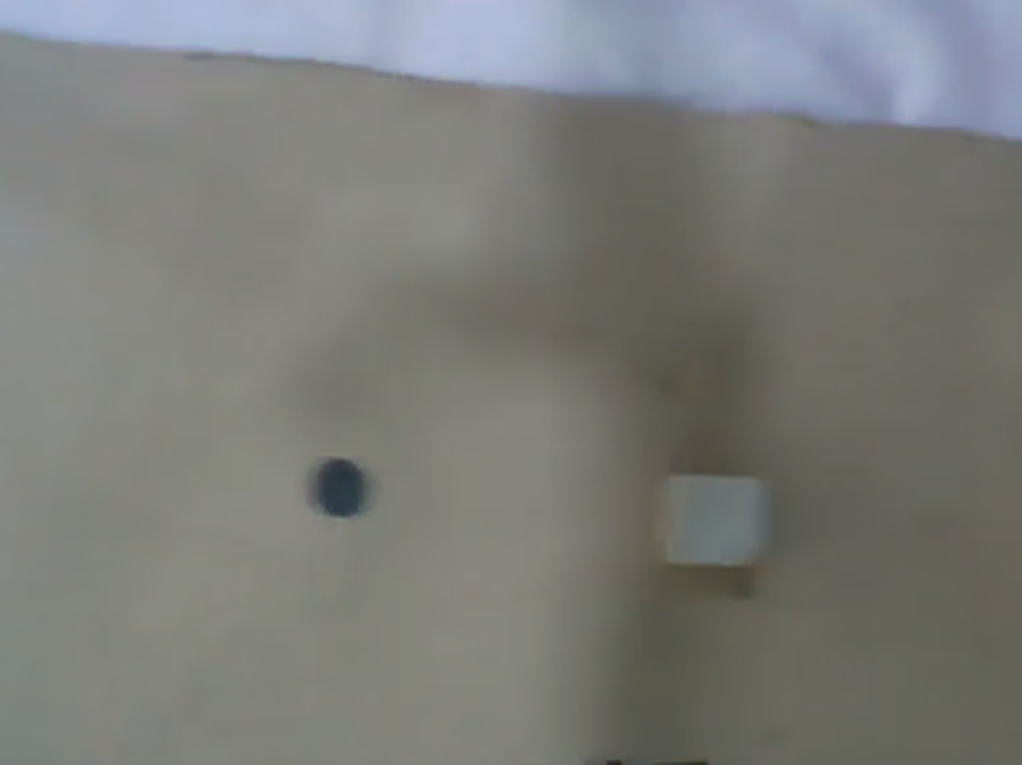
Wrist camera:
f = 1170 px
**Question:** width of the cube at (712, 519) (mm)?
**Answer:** 37

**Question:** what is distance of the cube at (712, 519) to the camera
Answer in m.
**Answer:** 0.394

